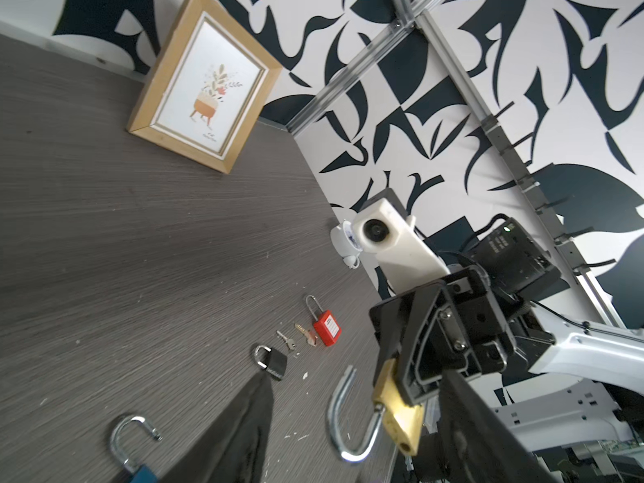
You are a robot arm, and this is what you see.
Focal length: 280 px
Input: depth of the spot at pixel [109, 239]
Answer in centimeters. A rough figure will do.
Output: Roughly 32 cm.
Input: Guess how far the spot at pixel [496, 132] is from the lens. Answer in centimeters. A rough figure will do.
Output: It's about 60 cm away.
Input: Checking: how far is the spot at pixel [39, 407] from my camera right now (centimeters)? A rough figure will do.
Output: Around 23 cm.
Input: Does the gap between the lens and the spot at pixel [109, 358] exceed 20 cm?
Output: yes
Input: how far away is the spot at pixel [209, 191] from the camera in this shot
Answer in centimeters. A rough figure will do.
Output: It's roughly 46 cm from the lens.
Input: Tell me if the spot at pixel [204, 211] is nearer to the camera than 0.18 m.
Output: no
